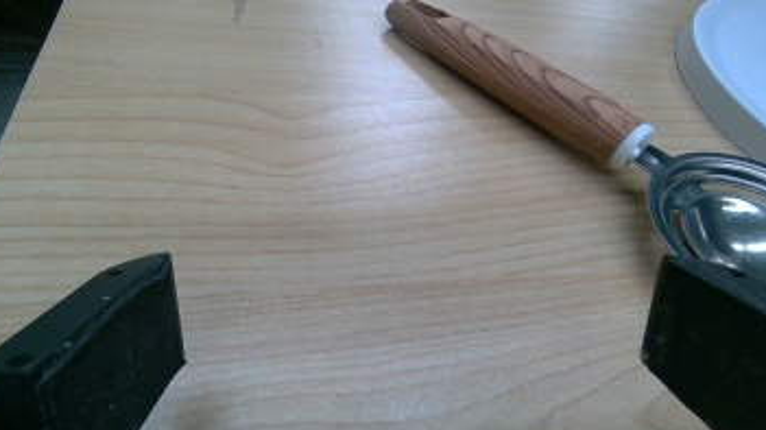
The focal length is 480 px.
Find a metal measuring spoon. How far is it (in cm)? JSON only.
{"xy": [736, 212], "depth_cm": 15.0}
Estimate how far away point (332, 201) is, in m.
0.15
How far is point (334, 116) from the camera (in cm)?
17.3
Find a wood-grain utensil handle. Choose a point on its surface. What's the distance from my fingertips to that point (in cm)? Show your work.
Where the fingertips would meet: at (404, 270), depth ≈ 11.2 cm
Wood-grain utensil handle: at (566, 108), depth ≈ 16.6 cm
Ahead = object depth - fingertip depth = 16.6 - 11.2 = 5.4 cm
Right of the fingertips ≈ 6.2 cm
Down from the fingertips ≈ -5.6 cm
Straight-line distance = √(ahead² + right² + down²) = √(5.4² + 6.2² + (-5.6)²) = 9.9 cm
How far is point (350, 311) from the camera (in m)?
0.13
